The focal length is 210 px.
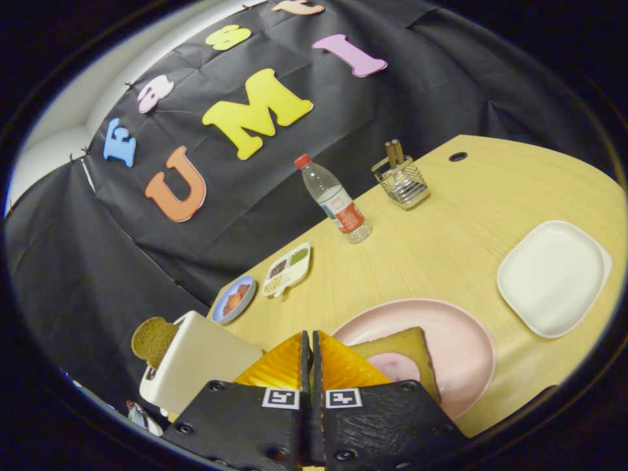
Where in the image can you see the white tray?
(552, 278)

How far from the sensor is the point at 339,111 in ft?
2.074

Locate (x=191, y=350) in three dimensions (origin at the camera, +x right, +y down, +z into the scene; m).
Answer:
(-0.165, 0.175, 0.204)

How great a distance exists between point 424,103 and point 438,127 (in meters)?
0.130

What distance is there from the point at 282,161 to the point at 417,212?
20.89 inches

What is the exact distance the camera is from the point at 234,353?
0.260m

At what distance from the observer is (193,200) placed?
773 mm

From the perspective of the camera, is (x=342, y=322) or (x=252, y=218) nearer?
(x=342, y=322)

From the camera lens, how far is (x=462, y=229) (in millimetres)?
274

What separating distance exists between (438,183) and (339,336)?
1.464 feet

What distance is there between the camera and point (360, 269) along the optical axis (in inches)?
14.97

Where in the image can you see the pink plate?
(470, 347)

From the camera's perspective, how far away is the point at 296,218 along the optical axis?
81.6 centimetres

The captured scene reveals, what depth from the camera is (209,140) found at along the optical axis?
2.220 ft

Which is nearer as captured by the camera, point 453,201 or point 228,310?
point 453,201

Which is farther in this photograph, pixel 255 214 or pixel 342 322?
pixel 255 214

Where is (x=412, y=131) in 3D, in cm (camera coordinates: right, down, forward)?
(37.4, -45.9, 64.9)

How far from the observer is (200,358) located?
0.671 ft

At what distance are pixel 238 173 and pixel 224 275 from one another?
1.748ft
